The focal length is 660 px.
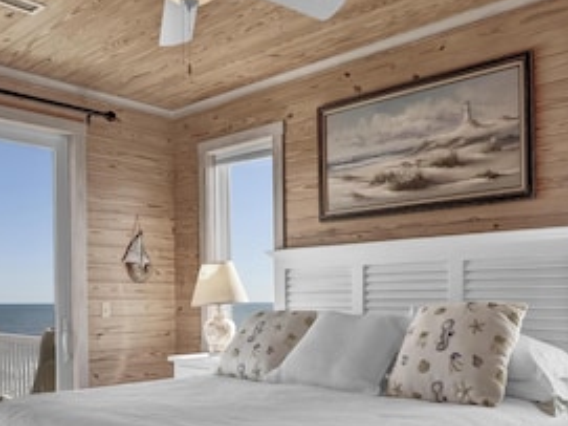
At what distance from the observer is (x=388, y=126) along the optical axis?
399 centimetres

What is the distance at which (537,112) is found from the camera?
3.46 metres

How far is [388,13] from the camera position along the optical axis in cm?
367

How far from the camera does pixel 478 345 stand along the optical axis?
8.84 ft

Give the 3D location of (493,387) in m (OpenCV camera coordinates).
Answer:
(0.80, 0.68, 2.58)

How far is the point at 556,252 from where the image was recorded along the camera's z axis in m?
3.23

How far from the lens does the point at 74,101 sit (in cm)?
461

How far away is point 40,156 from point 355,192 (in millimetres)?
2136

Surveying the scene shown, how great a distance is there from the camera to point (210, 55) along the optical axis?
13.6ft

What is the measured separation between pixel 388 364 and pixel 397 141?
146 cm

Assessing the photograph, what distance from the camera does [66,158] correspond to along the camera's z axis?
4.54 m

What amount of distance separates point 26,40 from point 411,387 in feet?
9.33

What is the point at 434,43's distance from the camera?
3.86 meters

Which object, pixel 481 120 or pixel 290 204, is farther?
pixel 290 204

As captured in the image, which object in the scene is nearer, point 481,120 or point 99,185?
point 481,120

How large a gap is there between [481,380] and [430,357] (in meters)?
0.23

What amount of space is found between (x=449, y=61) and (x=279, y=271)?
1.59m

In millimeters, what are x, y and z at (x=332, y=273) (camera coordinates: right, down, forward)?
(285, 383, 4081)

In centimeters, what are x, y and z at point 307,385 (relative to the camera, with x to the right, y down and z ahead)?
(10, 80, 300)

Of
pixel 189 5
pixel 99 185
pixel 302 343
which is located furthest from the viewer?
pixel 99 185

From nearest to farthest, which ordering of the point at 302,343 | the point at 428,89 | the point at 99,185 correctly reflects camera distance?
the point at 302,343 < the point at 428,89 < the point at 99,185

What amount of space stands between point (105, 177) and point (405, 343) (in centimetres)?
272

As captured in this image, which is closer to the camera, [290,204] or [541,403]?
[541,403]
